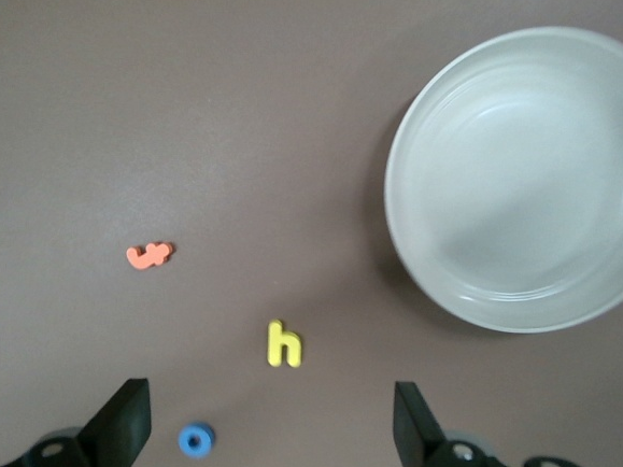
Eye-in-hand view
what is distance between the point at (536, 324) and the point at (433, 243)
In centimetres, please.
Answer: 9.4 cm.
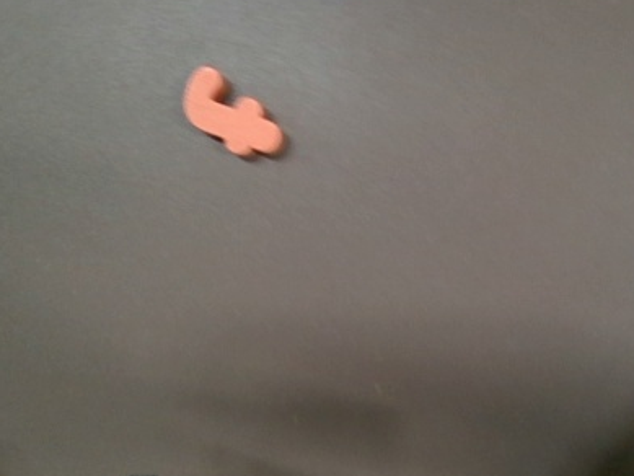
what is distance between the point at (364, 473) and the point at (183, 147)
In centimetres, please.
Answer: 11.7 cm.
